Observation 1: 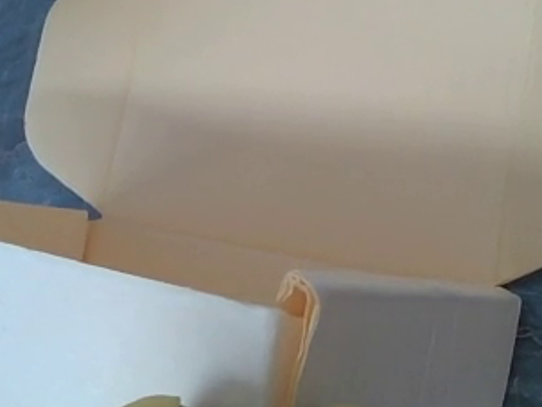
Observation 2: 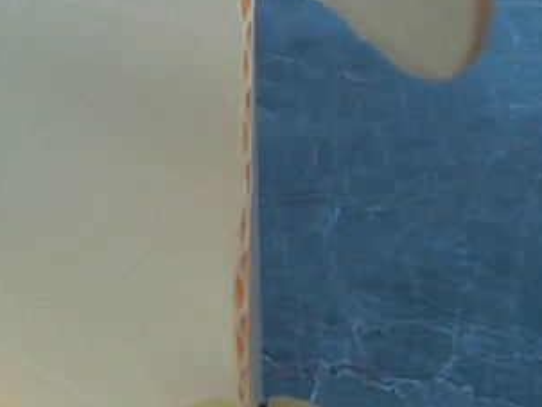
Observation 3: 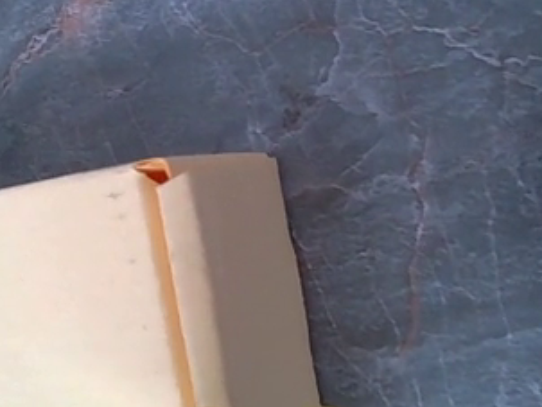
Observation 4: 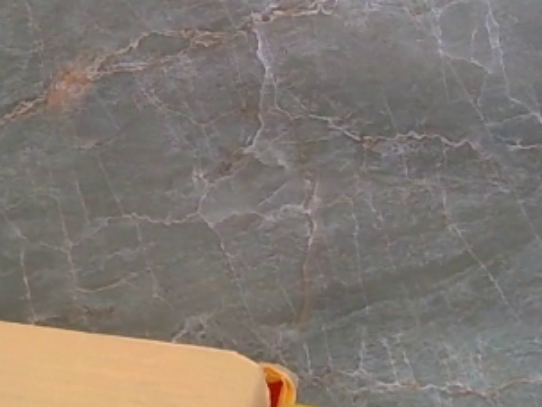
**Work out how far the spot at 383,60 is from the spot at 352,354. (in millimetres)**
Approximately 87 millimetres.

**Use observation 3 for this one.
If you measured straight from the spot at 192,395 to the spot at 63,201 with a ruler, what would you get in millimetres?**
Approximately 38 millimetres.

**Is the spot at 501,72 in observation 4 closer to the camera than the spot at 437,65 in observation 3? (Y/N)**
N.

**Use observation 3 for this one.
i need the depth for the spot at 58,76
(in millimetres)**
Approximately 163 millimetres.

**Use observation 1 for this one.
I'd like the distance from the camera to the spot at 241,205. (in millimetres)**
Approximately 222 millimetres.

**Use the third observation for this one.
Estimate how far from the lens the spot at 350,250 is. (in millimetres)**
Approximately 139 millimetres.

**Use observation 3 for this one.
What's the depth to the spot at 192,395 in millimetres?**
Approximately 112 millimetres.

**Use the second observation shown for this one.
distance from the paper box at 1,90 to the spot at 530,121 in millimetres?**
Approximately 206 millimetres.

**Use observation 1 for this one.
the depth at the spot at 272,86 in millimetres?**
Approximately 223 millimetres.

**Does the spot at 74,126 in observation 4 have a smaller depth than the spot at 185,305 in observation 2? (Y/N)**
N.

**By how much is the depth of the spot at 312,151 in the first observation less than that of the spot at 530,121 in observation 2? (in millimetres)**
44 millimetres.

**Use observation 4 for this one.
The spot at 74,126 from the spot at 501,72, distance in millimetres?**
Approximately 130 millimetres.

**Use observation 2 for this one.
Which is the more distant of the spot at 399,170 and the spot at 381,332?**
The spot at 399,170.

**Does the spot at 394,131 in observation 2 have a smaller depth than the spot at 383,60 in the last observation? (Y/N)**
N.

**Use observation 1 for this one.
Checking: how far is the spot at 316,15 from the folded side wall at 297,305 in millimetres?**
Approximately 144 millimetres.

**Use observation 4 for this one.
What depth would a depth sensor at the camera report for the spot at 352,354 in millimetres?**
Approximately 196 millimetres.

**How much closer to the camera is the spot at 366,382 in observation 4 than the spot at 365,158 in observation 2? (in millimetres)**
56 millimetres.

